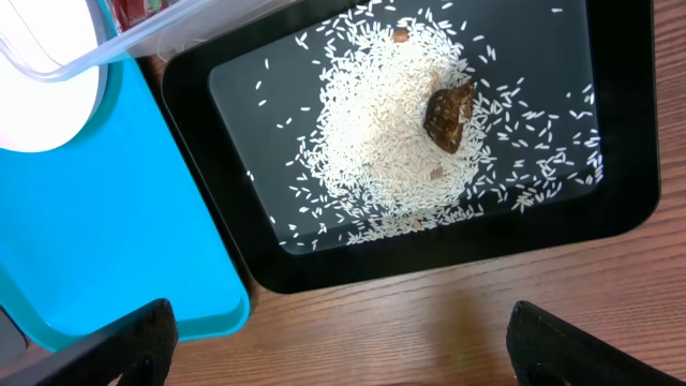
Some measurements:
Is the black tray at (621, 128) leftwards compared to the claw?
no

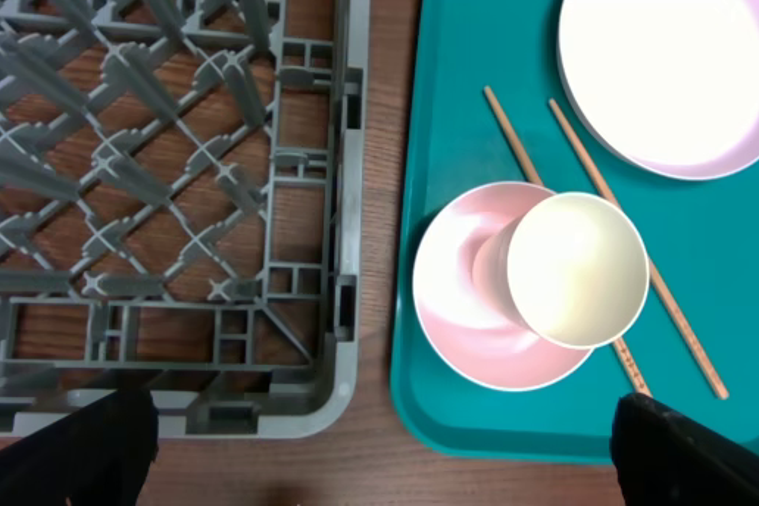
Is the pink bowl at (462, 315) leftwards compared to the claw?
no

